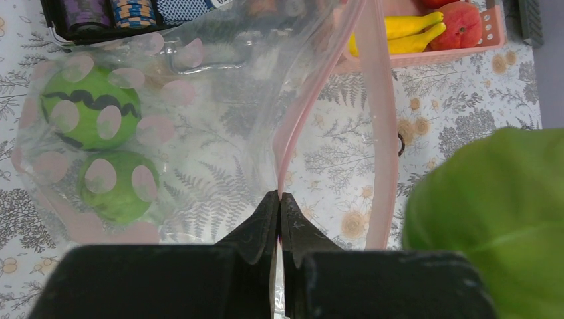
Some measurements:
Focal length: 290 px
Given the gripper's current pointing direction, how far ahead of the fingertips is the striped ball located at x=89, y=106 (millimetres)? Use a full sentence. Projected onto the approach axis, the distance from the fingertips to the striped ball located at x=89, y=106 comes to 134mm.
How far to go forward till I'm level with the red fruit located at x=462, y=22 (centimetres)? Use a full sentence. Counting only the direction the gripper points, the red fruit located at x=462, y=22 is ahead of the jaw tips by 34.8cm.
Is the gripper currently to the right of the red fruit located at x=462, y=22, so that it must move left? no
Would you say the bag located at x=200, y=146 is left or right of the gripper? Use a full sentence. To grasp the bag located at x=200, y=146, the jaws have to slide left.
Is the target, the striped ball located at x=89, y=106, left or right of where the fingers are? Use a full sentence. To bring the tool in line with the striped ball located at x=89, y=106, nudge it left.
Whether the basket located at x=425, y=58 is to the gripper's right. yes
